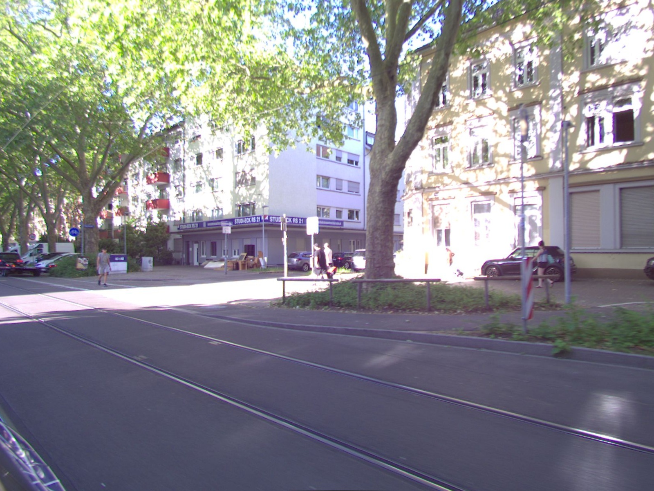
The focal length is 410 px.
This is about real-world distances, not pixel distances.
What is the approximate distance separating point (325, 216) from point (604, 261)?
82.4 feet

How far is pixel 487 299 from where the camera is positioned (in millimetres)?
10160

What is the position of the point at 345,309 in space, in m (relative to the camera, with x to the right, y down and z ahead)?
(0.48, 1.59, 10.50)

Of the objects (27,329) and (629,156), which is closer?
(27,329)

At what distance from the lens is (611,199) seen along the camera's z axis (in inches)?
665

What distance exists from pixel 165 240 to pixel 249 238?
12.9 m

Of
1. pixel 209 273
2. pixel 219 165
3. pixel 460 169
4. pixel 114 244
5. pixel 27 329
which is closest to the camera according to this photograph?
pixel 27 329

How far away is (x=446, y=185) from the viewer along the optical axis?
878 inches

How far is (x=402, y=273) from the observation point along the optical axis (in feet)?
41.8

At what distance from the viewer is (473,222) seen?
21442mm

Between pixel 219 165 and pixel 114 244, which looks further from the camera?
pixel 114 244

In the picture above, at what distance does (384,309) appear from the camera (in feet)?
32.8

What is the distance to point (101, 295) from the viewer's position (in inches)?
620

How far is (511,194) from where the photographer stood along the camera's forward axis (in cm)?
1981

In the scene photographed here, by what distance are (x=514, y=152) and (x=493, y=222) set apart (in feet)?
17.1

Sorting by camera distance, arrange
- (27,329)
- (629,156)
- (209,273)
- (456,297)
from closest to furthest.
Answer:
1. (27,329)
2. (456,297)
3. (629,156)
4. (209,273)

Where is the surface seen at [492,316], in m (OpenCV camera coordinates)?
(3.60, 1.50, 8.72)

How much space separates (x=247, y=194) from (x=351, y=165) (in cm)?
1334

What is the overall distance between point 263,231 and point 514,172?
17.7 m

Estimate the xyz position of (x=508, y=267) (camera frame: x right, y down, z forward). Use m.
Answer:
(7.87, 0.92, 17.44)

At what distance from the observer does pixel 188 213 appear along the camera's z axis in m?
42.9

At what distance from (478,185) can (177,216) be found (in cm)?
3381
